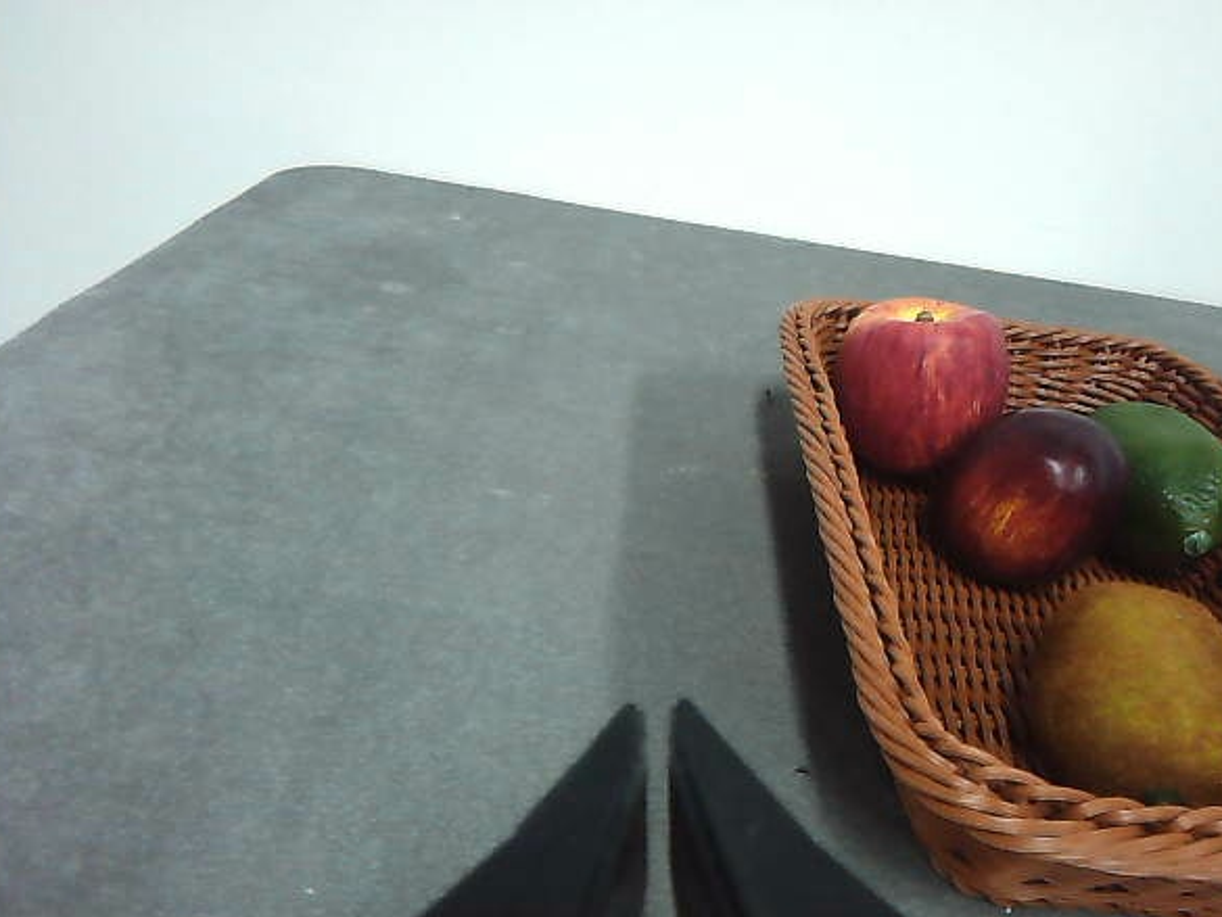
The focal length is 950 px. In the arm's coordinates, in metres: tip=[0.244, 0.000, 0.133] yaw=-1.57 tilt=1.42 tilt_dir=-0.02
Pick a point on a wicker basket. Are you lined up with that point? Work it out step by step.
Wicker basket: at (895, 692)
Where the gripper would land if it went straight down: below the picture
Error right in the picture ≈ 0.060 m
Error up in the picture ≈ 0.074 m
Picture right, in the arm's axes = (cos(yaw), sin(yaw)) = (cos(-1.57), sin(-1.57)) = (0.001, -1.000)
Picture up, in the arm's axes = (-sin(yaw), cos(yaw)) = (1.000, 0.001)
Move = error right × picture right + error up × picture up = 0.060 × (0.001, -1.000) + 0.074 × (1.000, 0.001) = (0.074, -0.060) m
Target = tip + move = (0.244, 0.000) + (0.074, -0.060) = (0.318, -0.060) m
Length of the move = √(0.074² + (-0.060)²) = 0.095 m
Lined up (within 0.02 m)? 0.095 ≥ 0.02, so no
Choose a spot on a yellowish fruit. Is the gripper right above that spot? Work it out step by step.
Yellowish fruit: at (1145, 696)
Where the gripper would land if it went straight down: below the picture
Error right in the picture ≈ 0.139 m
Error up in the picture ≈ 0.105 m
Picture right, in the arm's axes = (cos(yaw), sin(yaw)) = (cos(-1.57), sin(-1.57)) = (0.001, -1.000)
Picture up, in the arm's axes = (-sin(yaw), cos(yaw)) = (1.000, 0.001)
Move = error right × picture right + error up × picture up = 0.139 × (0.001, -1.000) + 0.105 × (1.000, 0.001) = (0.105, -0.139) m
Target = tip + move = (0.244, 0.000) + (0.105, -0.139) = (0.349, -0.139) m
Length of the move = √(0.105² + (-0.139)²) = 0.174 m
Lined up (within 0.02 m)? 0.174 ≥ 0.02, so no
